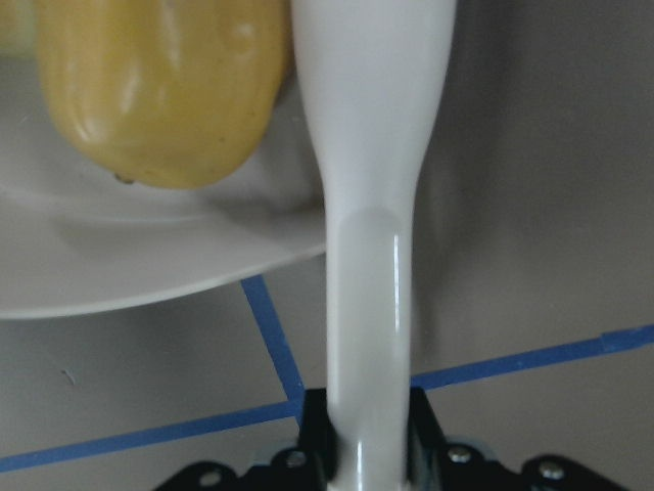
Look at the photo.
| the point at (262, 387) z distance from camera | 21.9 centimeters |
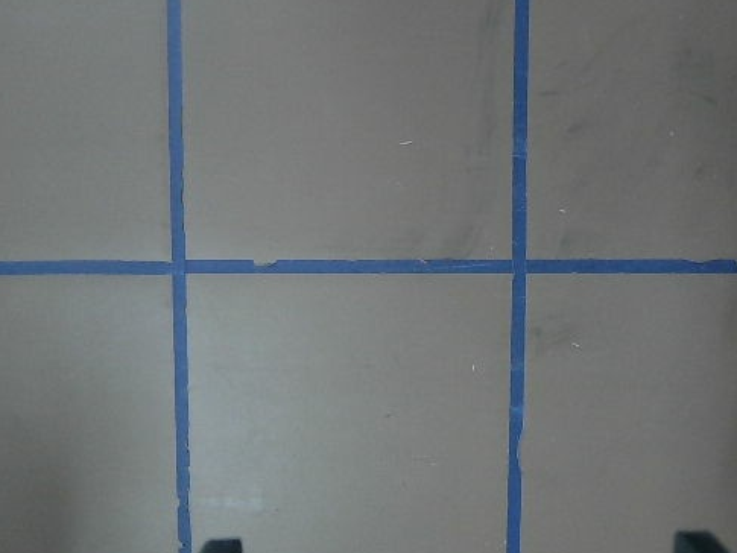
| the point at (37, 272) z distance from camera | 52.7 centimeters |
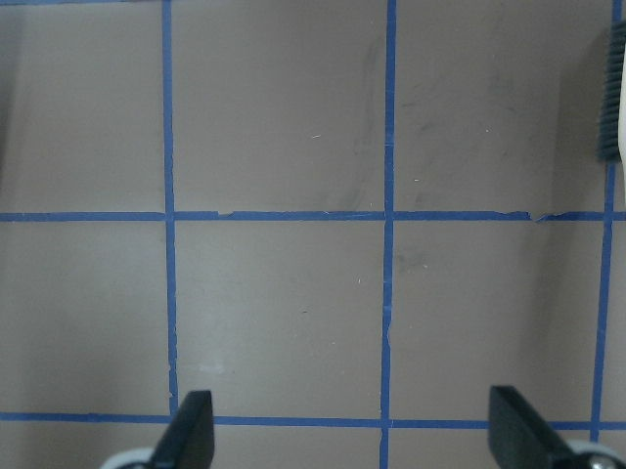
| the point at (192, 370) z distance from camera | 52.4 centimeters |
